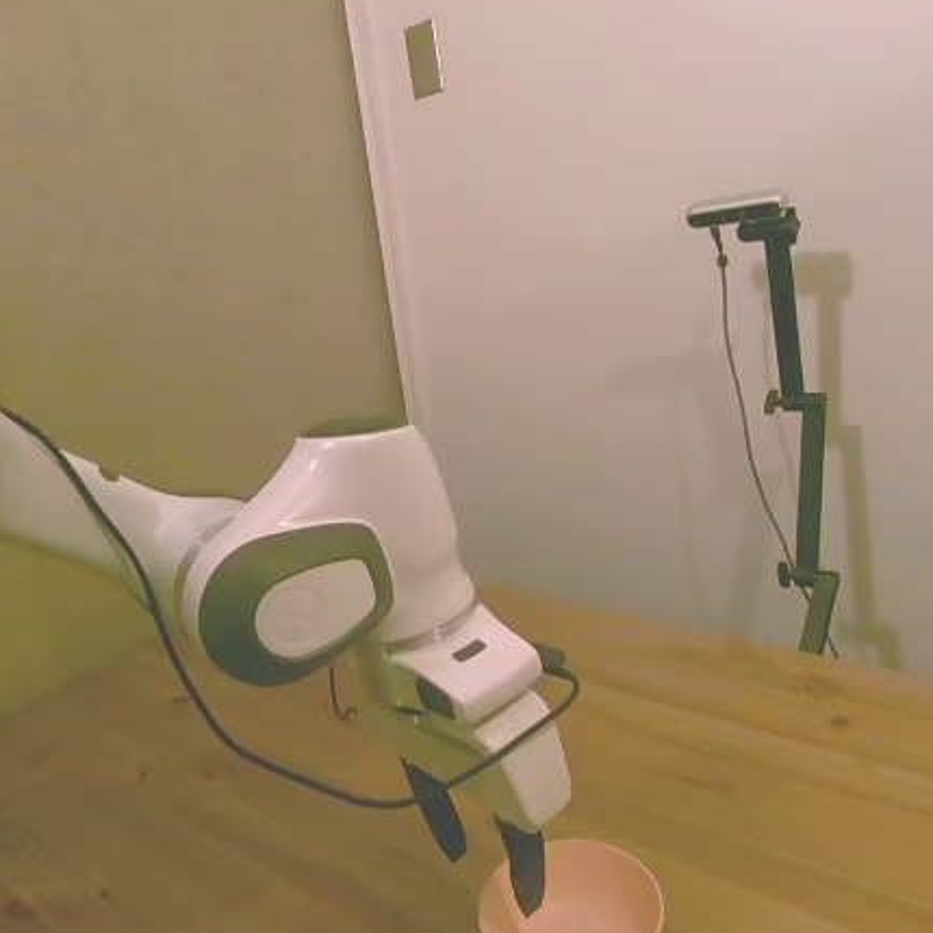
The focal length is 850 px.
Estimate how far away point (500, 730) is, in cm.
49.1
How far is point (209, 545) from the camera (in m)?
0.473
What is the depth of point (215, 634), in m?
0.447
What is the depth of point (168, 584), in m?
0.502
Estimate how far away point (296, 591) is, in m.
0.454
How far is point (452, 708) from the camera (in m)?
0.491
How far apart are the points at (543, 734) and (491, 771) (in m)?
0.042
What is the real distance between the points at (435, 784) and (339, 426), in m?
0.290
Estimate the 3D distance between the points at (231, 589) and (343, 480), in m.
0.088
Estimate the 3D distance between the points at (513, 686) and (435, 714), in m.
0.057
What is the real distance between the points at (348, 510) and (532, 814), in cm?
20.7
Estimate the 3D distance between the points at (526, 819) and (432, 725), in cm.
9.2
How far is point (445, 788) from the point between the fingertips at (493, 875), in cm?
6.8
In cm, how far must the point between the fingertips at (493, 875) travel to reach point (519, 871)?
6.8
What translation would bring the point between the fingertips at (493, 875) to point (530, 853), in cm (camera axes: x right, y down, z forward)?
2.2, -4.1, -5.5
